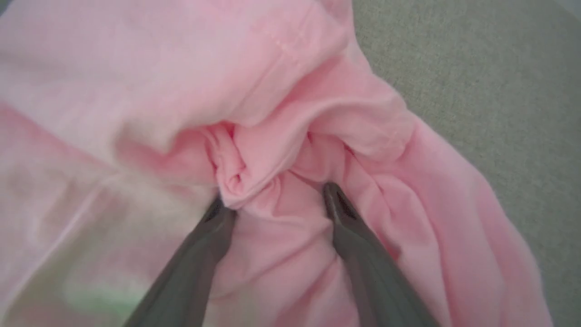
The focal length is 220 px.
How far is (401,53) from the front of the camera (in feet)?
0.402

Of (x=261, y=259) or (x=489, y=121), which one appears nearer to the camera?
(x=261, y=259)

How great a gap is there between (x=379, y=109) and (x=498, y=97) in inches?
4.21

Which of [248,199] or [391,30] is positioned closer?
[248,199]

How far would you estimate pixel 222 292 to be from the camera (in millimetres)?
81

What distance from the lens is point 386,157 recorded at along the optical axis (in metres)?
0.087

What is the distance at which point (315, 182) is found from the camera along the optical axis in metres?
0.096

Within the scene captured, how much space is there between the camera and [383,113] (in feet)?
0.244

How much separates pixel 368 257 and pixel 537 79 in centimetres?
17.2

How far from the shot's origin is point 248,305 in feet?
0.262

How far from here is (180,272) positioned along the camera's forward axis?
6.1 cm

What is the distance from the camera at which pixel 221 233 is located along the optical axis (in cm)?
7.9

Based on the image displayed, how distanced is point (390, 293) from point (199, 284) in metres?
0.052

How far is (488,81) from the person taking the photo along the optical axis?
127mm

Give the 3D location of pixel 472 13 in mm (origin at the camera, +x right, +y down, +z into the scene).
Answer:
(120, -93, 140)

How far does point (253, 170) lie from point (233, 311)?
5.2 cm

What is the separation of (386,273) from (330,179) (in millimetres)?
44

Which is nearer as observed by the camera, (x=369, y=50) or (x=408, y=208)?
(x=408, y=208)

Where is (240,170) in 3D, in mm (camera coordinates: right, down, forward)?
(-18, 5, 83)

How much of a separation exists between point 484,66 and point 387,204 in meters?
0.111

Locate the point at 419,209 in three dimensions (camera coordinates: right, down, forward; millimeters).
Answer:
(51, 20, 87)
